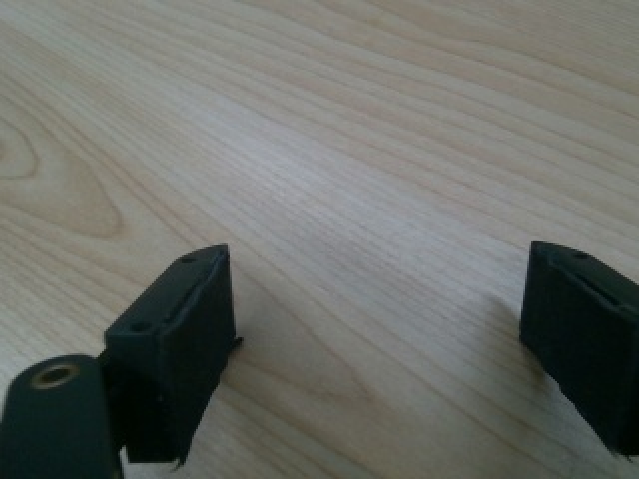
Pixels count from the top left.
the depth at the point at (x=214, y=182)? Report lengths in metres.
around 0.131 metres
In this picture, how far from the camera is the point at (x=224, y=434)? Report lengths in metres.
around 0.098 metres
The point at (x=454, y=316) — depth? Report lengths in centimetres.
around 10.8 centimetres
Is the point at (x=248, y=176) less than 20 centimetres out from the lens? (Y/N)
Y
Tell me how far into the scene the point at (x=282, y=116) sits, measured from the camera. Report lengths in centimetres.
around 14.2 centimetres
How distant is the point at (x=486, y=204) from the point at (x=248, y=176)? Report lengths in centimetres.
around 7.0 centimetres
